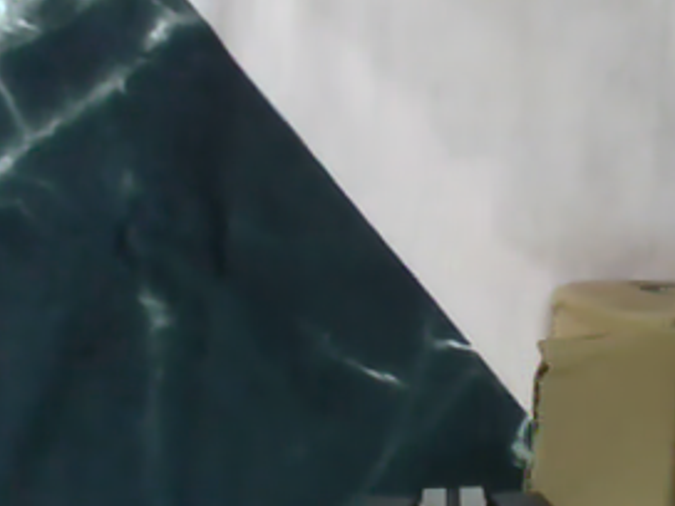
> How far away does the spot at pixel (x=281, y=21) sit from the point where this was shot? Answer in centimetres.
39.7 cm.
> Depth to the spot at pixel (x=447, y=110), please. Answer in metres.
0.401 m.
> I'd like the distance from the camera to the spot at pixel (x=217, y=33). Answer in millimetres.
396 mm.
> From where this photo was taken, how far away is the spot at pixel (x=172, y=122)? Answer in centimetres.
39.8 cm.
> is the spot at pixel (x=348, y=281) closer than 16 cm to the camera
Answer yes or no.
No.
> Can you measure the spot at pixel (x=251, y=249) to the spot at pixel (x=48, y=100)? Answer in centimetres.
8.5 cm.
